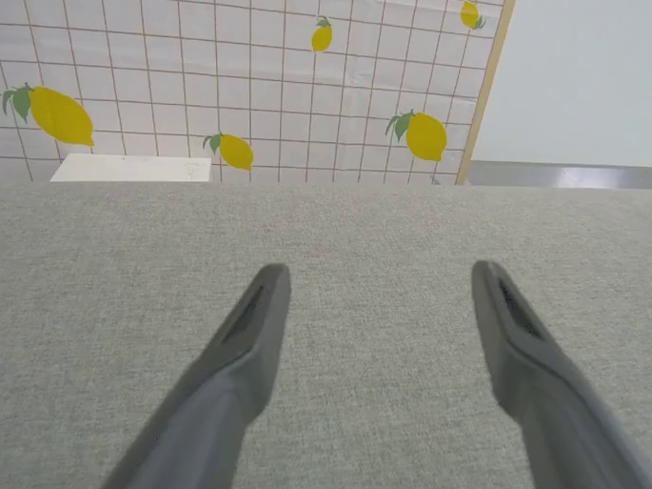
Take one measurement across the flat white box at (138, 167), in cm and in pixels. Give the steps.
Physical span: about 22.6 cm
Endpoints: (59, 167), (210, 168)
Span in pixels = sqrt((210 - 59)^2 + (168 - 167)^2) = 151 px
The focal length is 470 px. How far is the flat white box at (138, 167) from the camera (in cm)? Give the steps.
Distance from the camera = focal length * physical span / span in pixels = 470 * 22.6 / 151 = 70.3 cm
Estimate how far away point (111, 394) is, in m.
0.161
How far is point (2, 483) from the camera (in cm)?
13.1
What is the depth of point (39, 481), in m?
0.133
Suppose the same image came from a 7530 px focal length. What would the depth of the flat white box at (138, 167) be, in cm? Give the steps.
Distance from the camera = focal length * physical span / span in pixels = 7530 * 22.6 / 151 = 1127.0 cm
